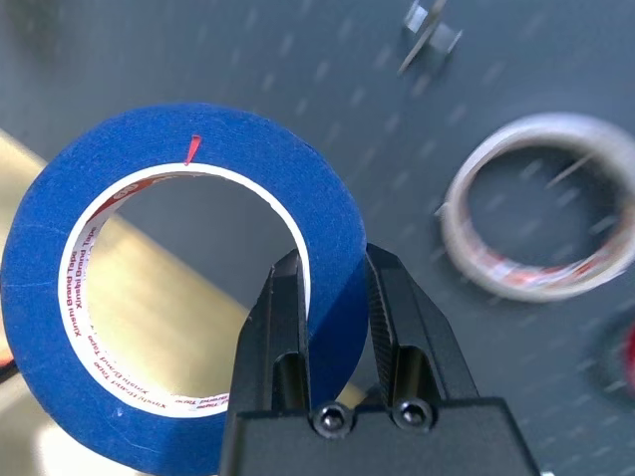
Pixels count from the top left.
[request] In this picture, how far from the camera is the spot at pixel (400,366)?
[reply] 86 mm
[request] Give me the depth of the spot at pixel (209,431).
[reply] 120 mm
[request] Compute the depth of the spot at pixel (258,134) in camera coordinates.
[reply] 113 mm
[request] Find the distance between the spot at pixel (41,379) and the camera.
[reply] 115 mm
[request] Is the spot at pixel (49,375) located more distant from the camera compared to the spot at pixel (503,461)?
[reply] Yes
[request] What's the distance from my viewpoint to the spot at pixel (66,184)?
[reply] 113 mm
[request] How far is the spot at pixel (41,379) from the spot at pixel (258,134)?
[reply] 98 mm
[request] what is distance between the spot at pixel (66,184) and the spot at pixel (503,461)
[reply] 125 mm
